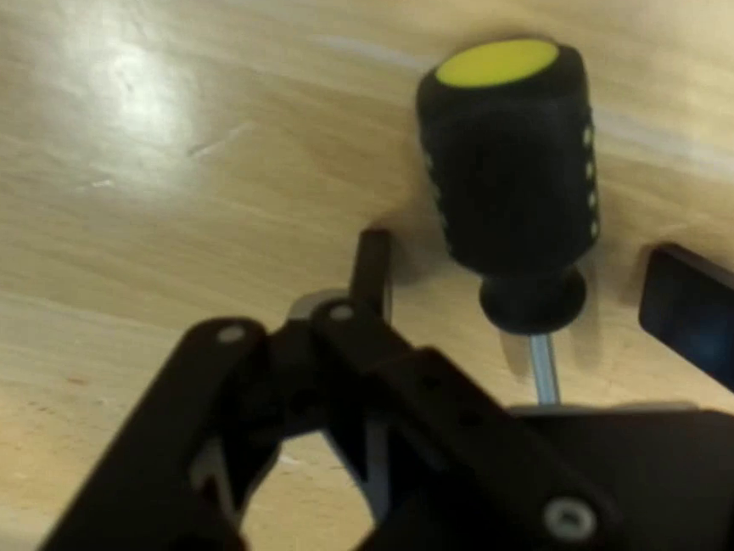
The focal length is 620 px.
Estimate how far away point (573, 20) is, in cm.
12.4
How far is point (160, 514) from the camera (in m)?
0.077
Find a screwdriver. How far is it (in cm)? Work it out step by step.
Pixel: (509, 178)
Edge pixels: (444, 233), (597, 212)
Size in the image = sqrt((597 - 444)**2 + (233 - 212)**2) = 154 px
True size ~ 3.3 cm
Depth = focal length * true size / size in the image = 620 * 3.3 / 154 = 13.3 cm
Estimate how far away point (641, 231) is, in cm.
14.9
